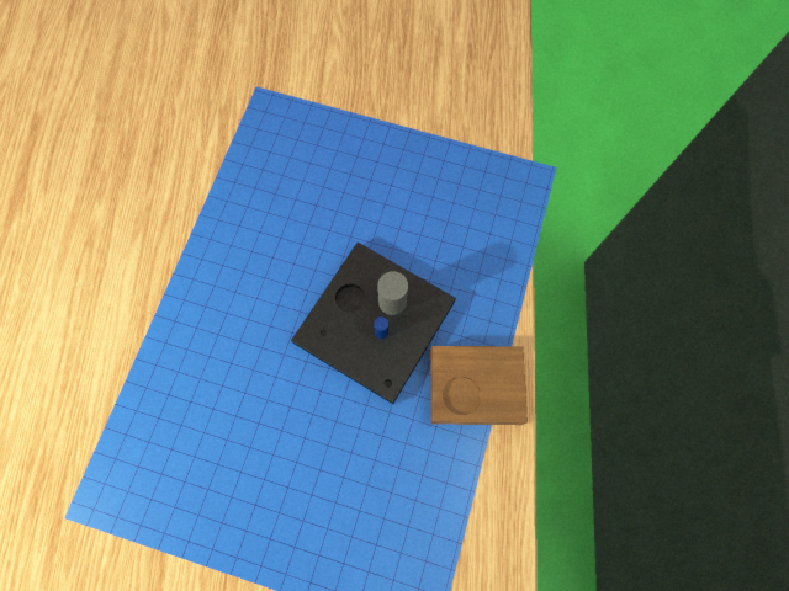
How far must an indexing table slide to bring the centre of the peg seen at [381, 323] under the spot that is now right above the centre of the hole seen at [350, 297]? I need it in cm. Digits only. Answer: 4.6
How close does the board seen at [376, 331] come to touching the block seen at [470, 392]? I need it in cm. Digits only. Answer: 0.4
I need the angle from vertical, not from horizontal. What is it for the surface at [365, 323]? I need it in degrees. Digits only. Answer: 90
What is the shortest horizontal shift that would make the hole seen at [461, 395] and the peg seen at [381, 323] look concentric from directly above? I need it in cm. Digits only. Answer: 9.4
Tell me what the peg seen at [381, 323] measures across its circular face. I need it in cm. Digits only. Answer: 1.3
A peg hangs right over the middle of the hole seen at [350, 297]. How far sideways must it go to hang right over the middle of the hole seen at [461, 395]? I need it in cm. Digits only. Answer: 14.0
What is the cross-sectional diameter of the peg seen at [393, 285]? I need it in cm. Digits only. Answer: 2.7
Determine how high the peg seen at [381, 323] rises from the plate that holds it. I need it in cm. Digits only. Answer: 3.1
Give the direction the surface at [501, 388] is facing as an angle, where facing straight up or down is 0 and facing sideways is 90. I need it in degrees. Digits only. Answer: 0
